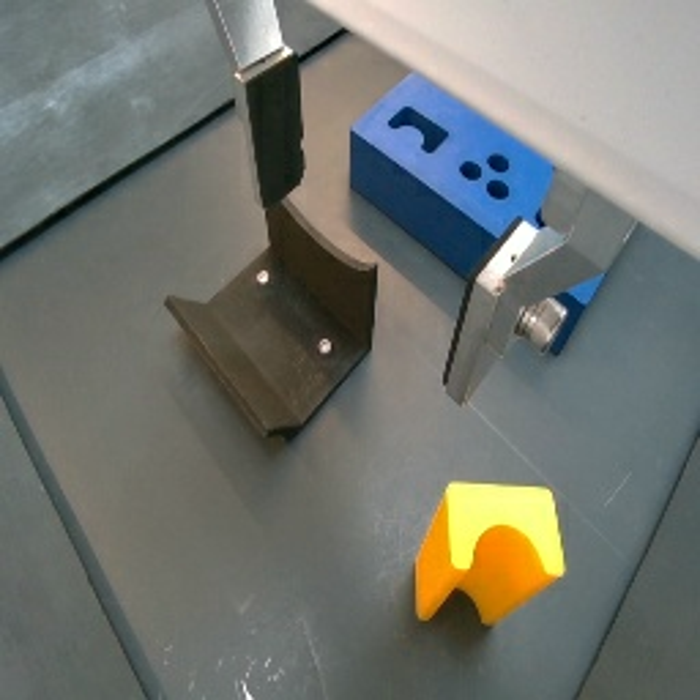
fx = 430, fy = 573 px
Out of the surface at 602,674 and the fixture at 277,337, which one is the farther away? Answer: fixture at 277,337
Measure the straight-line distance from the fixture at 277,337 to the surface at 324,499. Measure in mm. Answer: 105
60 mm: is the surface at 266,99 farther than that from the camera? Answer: Yes.
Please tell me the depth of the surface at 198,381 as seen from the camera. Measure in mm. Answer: 332
